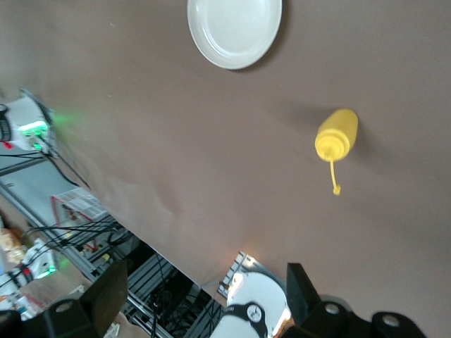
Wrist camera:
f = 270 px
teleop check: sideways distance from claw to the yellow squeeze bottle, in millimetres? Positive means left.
-165

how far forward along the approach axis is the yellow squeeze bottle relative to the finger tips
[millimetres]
224

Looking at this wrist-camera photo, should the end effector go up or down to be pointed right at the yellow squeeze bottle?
up

